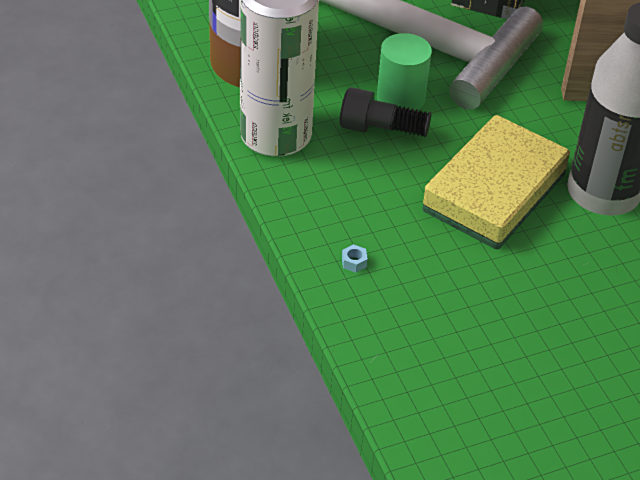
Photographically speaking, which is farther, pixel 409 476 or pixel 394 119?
pixel 394 119

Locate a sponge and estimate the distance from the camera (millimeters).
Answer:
(495,181), 971 millimeters

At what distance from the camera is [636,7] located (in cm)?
89.9

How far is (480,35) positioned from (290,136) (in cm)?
18.9

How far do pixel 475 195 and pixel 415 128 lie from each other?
87 millimetres

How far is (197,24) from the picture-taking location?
111.7 cm

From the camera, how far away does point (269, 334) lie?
6.039 feet

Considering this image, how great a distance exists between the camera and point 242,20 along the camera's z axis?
94.1 centimetres

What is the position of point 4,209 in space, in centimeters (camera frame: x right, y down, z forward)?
(-45.0, -4.3, 197.7)

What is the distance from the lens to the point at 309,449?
1.718 metres

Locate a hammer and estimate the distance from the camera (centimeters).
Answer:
(456, 41), 108.4 centimeters

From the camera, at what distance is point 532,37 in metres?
1.100

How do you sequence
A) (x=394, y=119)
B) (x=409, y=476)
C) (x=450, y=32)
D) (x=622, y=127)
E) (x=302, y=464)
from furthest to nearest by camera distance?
(x=302, y=464)
(x=450, y=32)
(x=394, y=119)
(x=622, y=127)
(x=409, y=476)

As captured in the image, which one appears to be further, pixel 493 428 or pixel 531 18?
pixel 531 18

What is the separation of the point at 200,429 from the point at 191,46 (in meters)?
0.745

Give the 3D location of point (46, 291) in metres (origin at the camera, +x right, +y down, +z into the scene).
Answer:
(-0.370, 0.070, 1.875)

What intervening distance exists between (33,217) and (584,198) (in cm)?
114.8

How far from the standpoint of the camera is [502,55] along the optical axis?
1068mm

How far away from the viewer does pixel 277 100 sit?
38.20 inches
